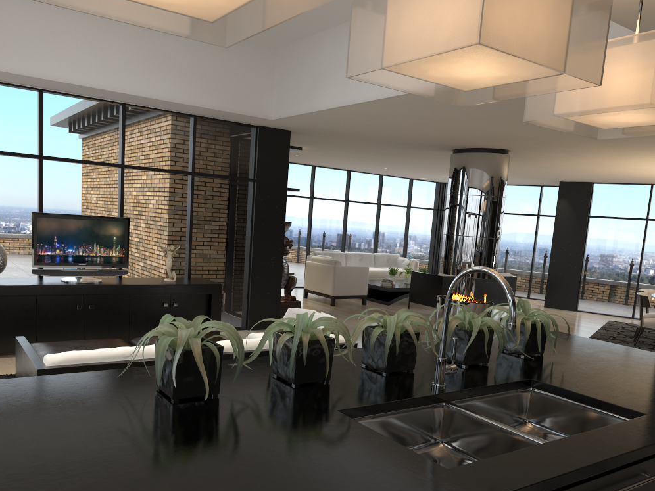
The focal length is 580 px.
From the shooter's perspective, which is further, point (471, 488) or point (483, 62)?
point (483, 62)

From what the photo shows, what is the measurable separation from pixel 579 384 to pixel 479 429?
567mm

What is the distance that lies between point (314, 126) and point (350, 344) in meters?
5.96

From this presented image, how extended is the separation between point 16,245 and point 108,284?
3.77 feet

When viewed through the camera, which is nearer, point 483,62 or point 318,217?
point 483,62

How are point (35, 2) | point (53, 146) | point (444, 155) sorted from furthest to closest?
point (444, 155) > point (53, 146) > point (35, 2)

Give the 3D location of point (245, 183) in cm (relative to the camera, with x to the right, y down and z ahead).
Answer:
(-109, -82, 783)

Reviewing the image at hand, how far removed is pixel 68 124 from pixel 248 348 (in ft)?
14.0

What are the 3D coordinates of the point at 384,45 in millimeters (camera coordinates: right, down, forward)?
(166, -580, 1754)

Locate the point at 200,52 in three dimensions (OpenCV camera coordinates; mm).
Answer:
(-1412, -2125, 6686)

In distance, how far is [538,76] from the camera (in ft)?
6.02

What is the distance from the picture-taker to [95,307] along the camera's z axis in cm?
615

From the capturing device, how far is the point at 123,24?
620 cm

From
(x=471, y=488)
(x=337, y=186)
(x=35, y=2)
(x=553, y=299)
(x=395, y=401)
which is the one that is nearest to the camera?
(x=471, y=488)

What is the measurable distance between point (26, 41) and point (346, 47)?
120 inches

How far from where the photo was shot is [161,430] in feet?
4.44

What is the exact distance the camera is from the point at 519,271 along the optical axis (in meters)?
14.3

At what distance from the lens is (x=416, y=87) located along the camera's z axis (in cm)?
207

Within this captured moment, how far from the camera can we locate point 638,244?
38.9 feet

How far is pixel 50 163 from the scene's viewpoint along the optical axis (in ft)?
21.2

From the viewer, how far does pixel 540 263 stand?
14.0 m

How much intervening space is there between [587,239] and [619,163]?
3.78m

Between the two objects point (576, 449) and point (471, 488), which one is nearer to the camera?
point (471, 488)
